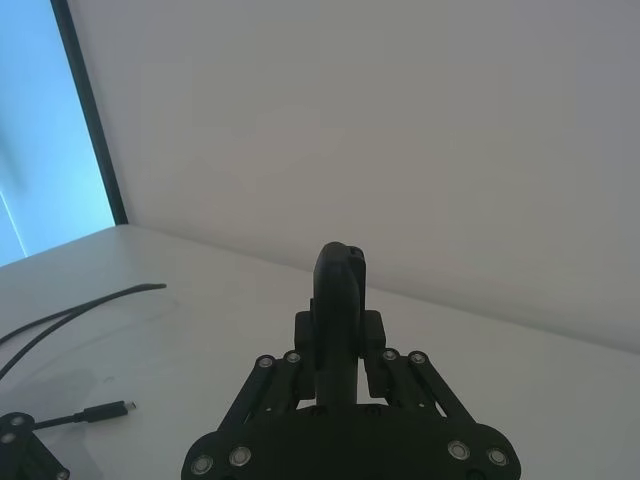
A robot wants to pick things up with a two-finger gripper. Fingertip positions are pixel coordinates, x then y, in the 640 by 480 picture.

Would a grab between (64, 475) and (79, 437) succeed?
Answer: No

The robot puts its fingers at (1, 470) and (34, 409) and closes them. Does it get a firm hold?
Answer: No

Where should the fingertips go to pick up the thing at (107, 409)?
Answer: [[86, 434], [97, 403]]

